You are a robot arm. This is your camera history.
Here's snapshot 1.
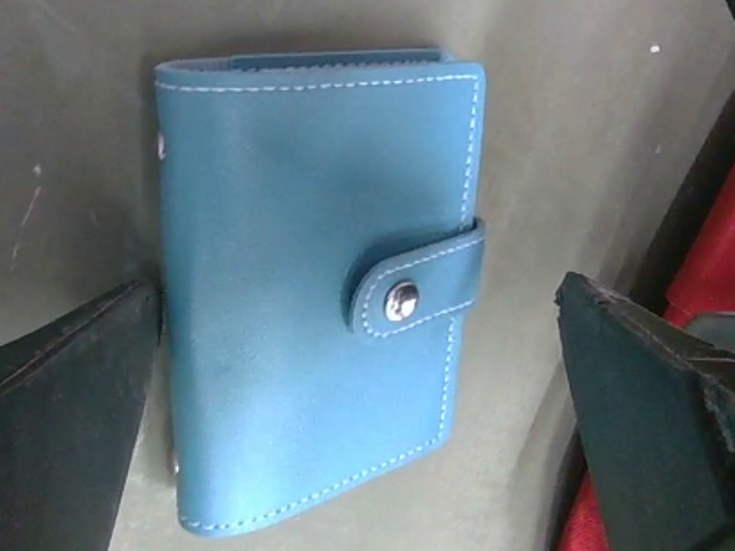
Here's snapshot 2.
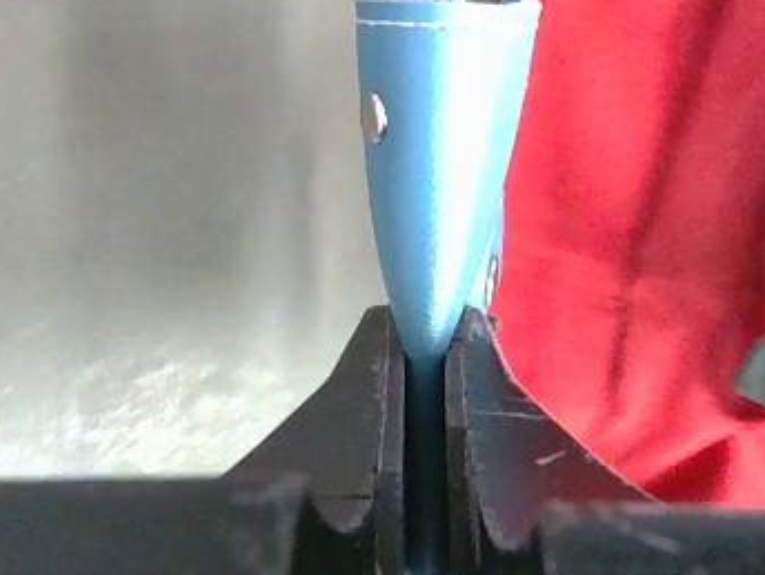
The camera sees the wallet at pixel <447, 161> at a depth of 11.7 cm.
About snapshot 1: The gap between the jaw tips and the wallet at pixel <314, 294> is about 0.8 cm.
